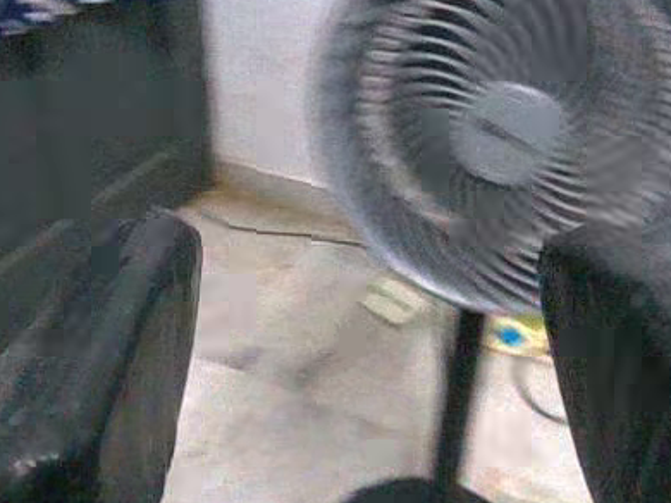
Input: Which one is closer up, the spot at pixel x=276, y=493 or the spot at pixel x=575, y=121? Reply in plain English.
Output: The spot at pixel x=575, y=121 is nearer.
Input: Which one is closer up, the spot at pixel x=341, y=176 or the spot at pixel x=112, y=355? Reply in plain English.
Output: The spot at pixel x=112, y=355 is nearer.
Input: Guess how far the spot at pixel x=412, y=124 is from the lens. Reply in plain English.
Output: The depth is 447 millimeters.
